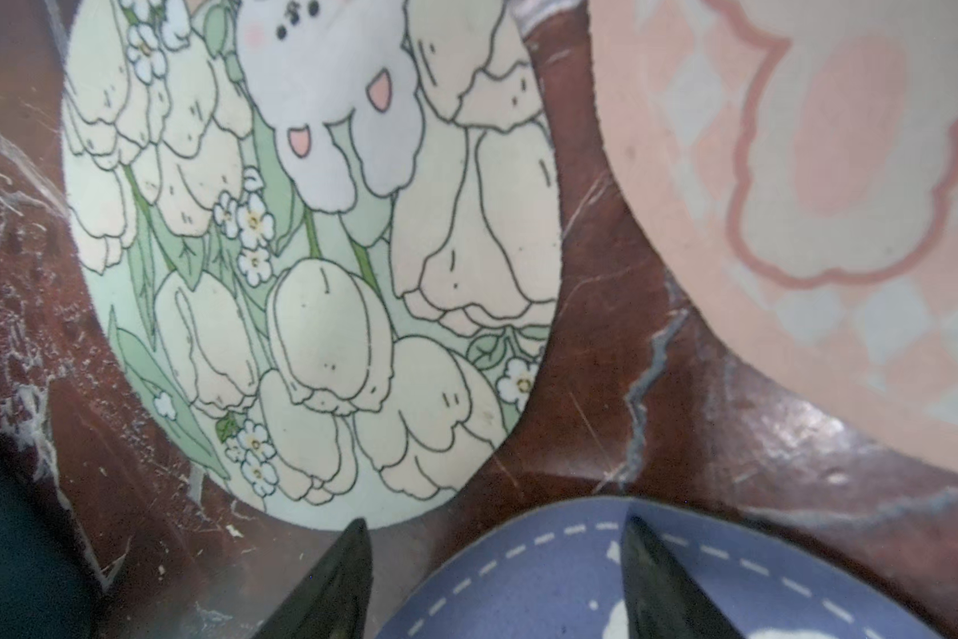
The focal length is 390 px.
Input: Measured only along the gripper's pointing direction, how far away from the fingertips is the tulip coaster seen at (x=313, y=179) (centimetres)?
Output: 4.6
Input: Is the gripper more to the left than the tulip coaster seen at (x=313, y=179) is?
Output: no
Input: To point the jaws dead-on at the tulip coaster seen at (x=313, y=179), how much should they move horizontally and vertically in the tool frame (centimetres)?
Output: left by 4.9 / up by 7.3
